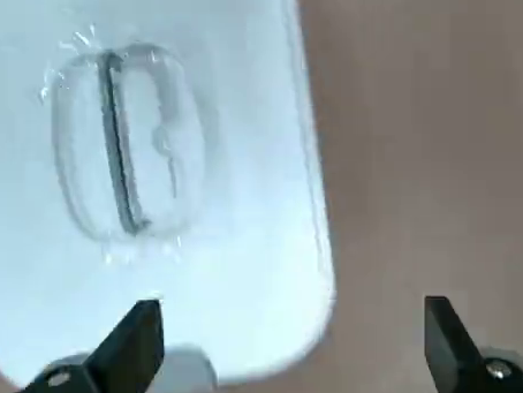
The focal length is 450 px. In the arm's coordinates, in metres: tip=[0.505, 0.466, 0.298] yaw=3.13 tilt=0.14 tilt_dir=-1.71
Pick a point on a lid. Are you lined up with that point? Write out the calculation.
Lid: at (136, 131)
Spot straight below the gripper: (305, 235)
Gap right in the image ≈ -0.108 m
Gap up in the image ≈ 0.067 m
Image right, in the arm's axes = (cos(yaw), sin(yaw)) = (cos(3.13), sin(3.13)) = (-1.000, 0.012)
Image up, in the arm's axes = (-sin(yaw), cos(yaw)) = (-0.012, -1.000)
Move = gap right * image right + gap up * image up = -0.108 * (-1.000, 0.012) + 0.067 * (-0.012, -1.000) = (0.107, -0.068) m
Target = tip + move = (0.505, 0.466) + (0.107, -0.068) = (0.612, 0.398) m
Length of the move = sqrt(0.107^2 + (-0.068)^2) = 0.127 m
Lined up (within 0.02 m)? 0.127 >= 0.02, so no
